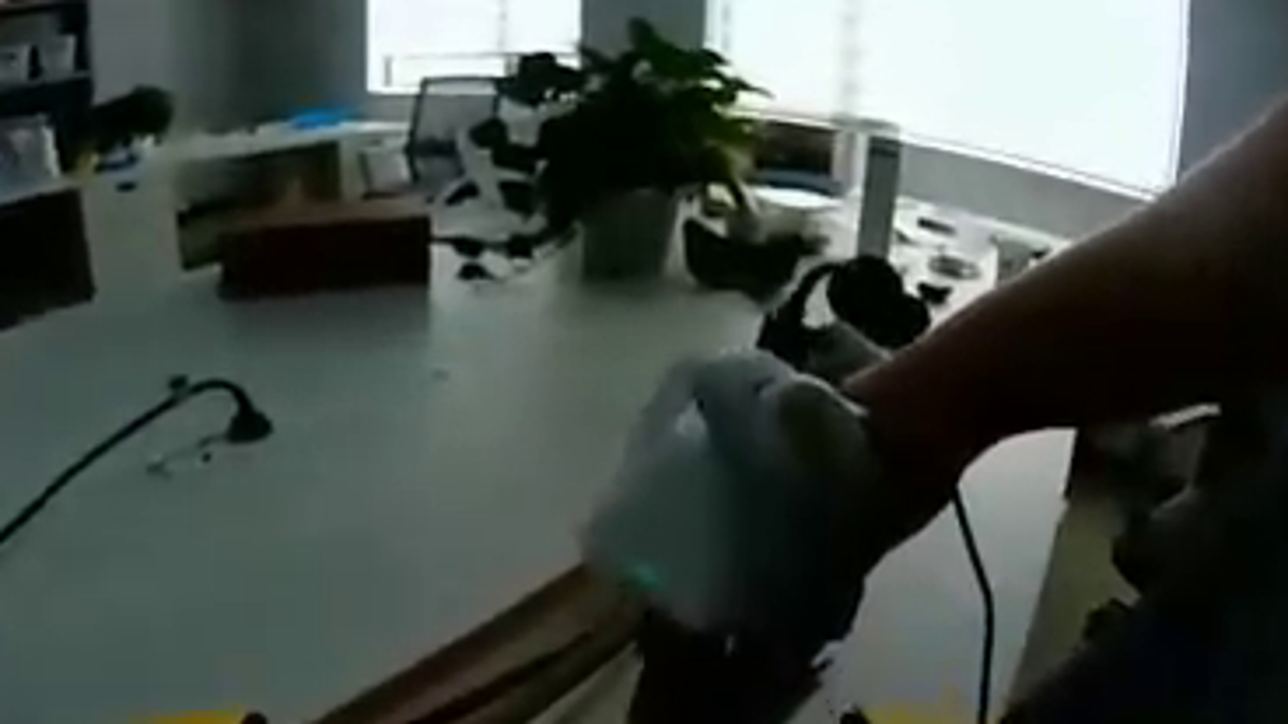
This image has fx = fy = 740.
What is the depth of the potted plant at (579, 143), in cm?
109.1
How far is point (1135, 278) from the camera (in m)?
0.203
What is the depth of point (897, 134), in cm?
243.3
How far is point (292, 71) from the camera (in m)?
4.933
